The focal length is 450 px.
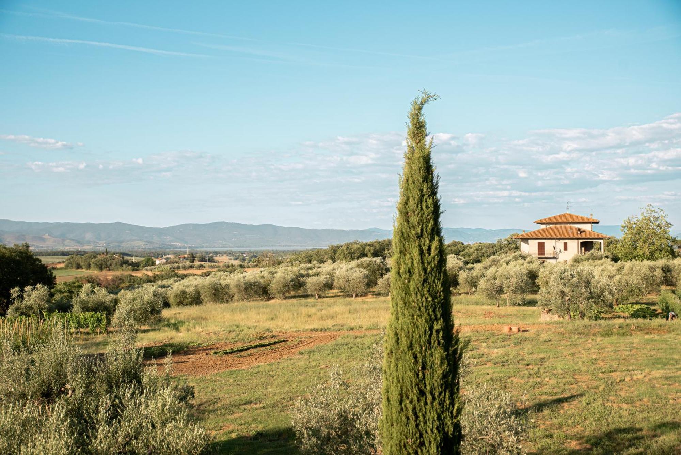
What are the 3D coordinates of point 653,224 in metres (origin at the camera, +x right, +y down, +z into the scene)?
(27.65, -0.27, 39.47)

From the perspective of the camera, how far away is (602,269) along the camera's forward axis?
99.8 ft

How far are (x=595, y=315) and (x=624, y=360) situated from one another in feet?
25.9

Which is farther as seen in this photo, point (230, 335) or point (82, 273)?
point (82, 273)

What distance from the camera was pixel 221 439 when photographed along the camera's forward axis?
8781 mm

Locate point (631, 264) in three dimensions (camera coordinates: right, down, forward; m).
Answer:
(20.64, 2.61, 31.67)

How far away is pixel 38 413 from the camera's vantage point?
6.18 metres

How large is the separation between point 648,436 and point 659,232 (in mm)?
38752

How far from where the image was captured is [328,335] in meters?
20.9

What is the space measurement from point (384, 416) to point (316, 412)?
4.24 ft

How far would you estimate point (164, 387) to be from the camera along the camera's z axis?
7.11 metres

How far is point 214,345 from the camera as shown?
19891 mm

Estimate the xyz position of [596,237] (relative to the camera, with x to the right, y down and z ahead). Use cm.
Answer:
(2660, 99, 4647)

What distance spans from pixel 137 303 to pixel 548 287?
2099cm

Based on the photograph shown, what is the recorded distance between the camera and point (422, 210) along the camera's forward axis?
19.4 feet

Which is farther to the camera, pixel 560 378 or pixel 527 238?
pixel 527 238

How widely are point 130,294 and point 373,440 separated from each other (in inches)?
885

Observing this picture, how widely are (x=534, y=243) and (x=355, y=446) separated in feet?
154

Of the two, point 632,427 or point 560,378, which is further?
point 560,378

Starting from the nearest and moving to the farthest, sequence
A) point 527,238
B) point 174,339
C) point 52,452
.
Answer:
1. point 52,452
2. point 174,339
3. point 527,238

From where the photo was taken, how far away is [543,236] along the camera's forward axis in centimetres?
4794

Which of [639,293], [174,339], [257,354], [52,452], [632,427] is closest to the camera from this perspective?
[52,452]

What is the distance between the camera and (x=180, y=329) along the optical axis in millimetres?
23422
